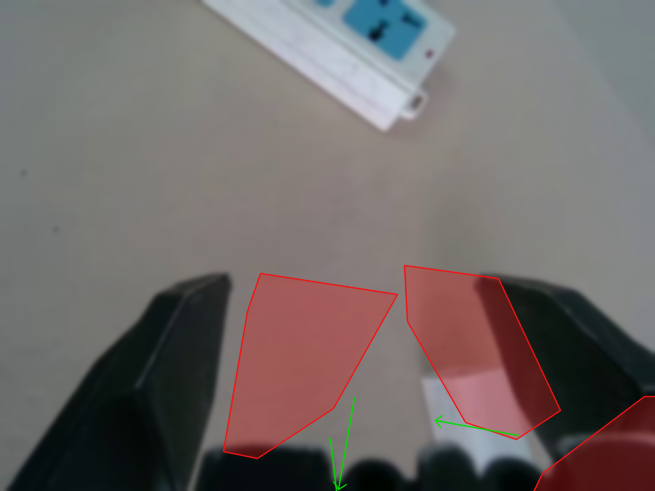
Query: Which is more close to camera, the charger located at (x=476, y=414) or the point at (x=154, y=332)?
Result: Depth-wise, of the charger located at (x=476, y=414) and the point at (x=154, y=332), the nearer is the point at (x=154, y=332).
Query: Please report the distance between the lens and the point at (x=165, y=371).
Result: In this image, the depth of the point at (x=165, y=371) is roughly 64 mm.
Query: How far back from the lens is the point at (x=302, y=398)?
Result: Seen from the camera, the point at (x=302, y=398) lies at a depth of 180 mm.
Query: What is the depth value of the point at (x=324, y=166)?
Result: The point at (x=324, y=166) has a depth from the camera of 217 mm.
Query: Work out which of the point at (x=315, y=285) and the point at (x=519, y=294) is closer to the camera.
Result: For the point at (x=315, y=285) versus the point at (x=519, y=294), closer to the camera is the point at (x=519, y=294).
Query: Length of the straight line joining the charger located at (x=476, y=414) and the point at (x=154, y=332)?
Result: A string stretched from the charger located at (x=476, y=414) to the point at (x=154, y=332) would measure 141 mm.
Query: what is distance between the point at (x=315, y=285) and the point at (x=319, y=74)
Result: The vector from the point at (x=315, y=285) to the point at (x=319, y=74) has a length of 113 mm.
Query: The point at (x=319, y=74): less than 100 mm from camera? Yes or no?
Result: No
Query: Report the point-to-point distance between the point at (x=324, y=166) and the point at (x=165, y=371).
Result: The distance of the point at (x=324, y=166) from the point at (x=165, y=371) is about 167 mm.
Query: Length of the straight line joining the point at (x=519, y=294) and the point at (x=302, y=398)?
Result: Taking depth into account, the point at (x=519, y=294) and the point at (x=302, y=398) are 123 mm apart.
